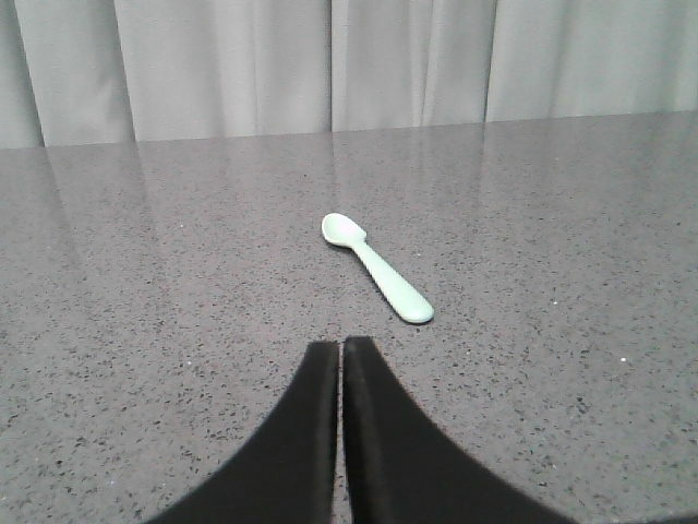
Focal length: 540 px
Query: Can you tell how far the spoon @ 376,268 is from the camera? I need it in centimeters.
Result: about 37.4 cm
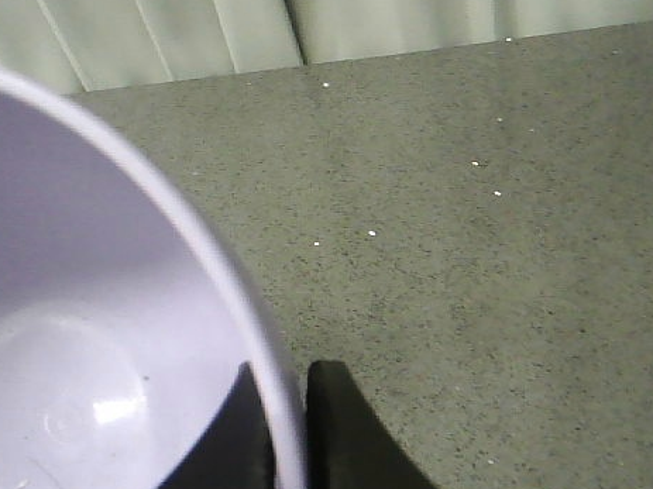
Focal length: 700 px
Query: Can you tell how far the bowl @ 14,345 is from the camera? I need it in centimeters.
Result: about 16.9 cm
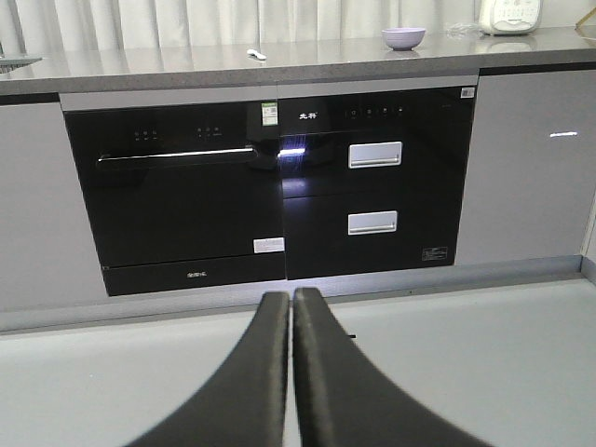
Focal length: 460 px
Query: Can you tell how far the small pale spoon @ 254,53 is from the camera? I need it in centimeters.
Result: about 145.1 cm
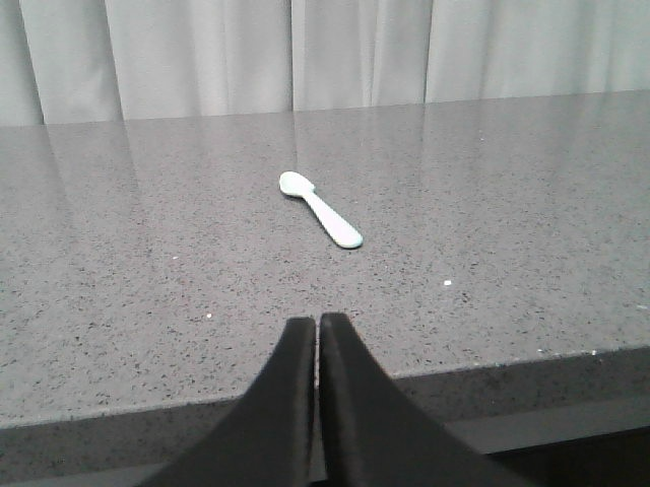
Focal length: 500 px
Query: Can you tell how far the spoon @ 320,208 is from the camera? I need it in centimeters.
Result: about 44.1 cm
